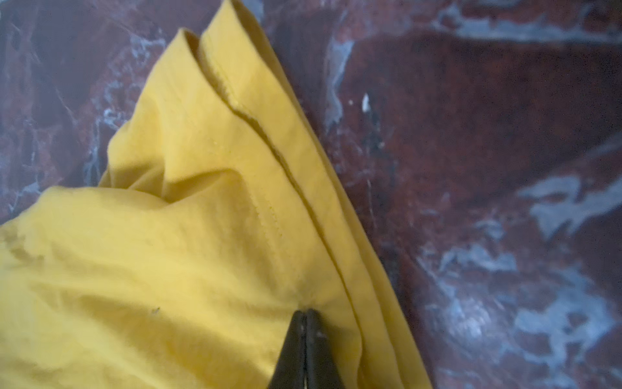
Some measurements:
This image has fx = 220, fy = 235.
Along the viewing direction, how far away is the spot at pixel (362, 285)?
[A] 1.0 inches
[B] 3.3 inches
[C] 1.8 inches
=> [B]
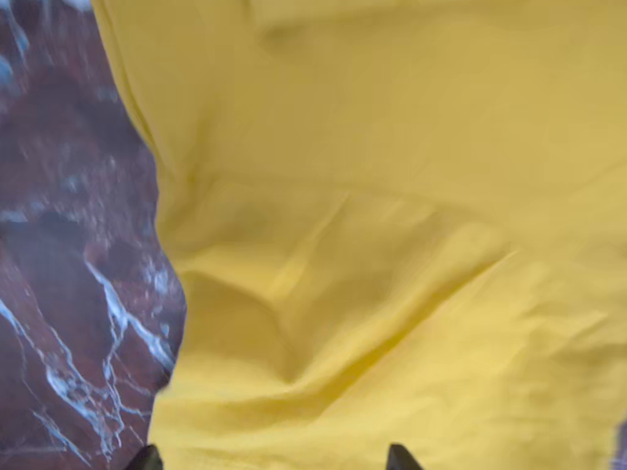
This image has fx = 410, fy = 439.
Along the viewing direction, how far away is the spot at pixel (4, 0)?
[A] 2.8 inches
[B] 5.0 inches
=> [B]
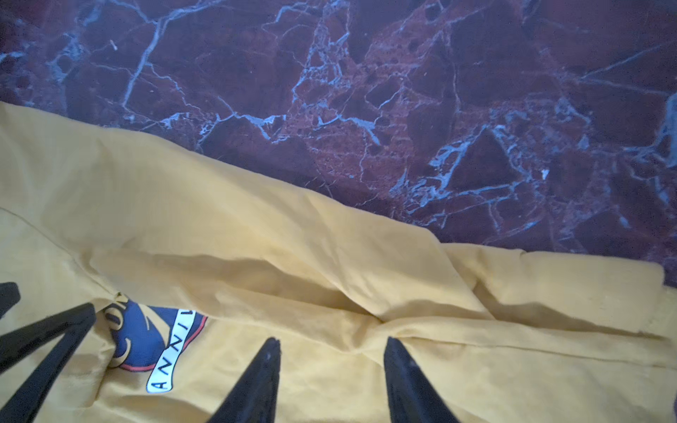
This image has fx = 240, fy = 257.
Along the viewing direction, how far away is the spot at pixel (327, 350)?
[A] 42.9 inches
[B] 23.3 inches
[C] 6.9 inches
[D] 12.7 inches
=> [C]
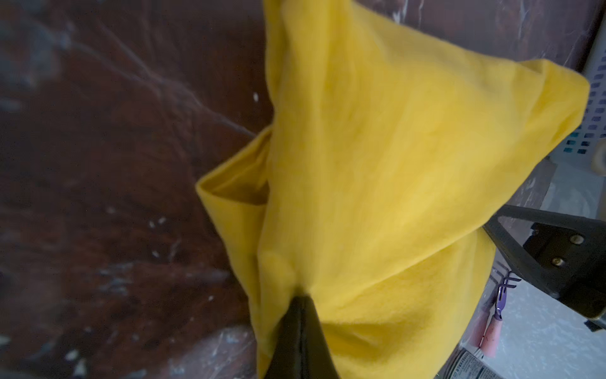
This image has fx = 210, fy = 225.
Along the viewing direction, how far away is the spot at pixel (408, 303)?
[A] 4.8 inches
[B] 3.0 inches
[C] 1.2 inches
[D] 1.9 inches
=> [A]
